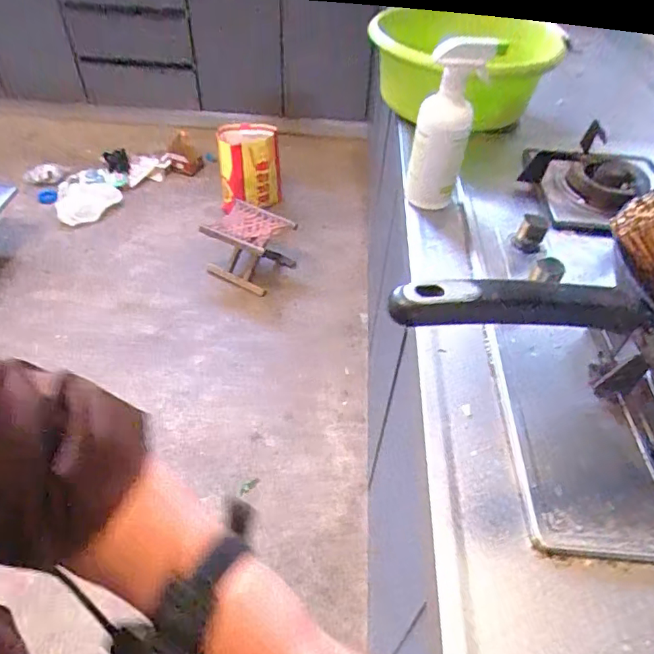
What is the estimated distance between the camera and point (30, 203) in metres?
2.029

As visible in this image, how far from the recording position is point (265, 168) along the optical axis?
208.0cm

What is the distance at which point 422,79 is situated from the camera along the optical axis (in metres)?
1.043

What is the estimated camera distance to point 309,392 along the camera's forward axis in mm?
1567

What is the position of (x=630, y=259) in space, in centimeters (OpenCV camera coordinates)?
(25.2, -5.6, 42.0)

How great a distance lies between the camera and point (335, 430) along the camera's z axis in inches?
58.55

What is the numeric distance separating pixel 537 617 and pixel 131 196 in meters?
2.060

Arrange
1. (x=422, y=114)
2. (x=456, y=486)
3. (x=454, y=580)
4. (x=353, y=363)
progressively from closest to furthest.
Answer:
(x=454, y=580) → (x=456, y=486) → (x=422, y=114) → (x=353, y=363)

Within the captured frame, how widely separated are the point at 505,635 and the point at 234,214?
5.250ft

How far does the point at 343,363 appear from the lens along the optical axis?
1.643 m

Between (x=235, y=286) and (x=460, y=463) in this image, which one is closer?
(x=460, y=463)

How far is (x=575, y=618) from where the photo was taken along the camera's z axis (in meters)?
0.383

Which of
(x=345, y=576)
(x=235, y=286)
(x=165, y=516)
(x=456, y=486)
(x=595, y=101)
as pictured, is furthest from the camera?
(x=235, y=286)

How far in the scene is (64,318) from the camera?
1.703 m

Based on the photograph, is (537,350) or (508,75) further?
(508,75)

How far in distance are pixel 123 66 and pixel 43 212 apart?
98.1cm

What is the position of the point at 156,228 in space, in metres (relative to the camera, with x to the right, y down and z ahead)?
(-0.661, -0.382, 1.959)

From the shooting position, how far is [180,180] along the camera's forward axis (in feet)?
6.883

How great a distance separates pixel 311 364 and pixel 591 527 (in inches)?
49.83

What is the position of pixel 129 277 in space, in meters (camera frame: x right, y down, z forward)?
(-0.755, -0.190, 1.939)

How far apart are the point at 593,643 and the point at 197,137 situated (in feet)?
8.347

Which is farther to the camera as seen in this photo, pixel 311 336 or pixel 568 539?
pixel 311 336

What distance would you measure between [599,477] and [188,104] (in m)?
2.289
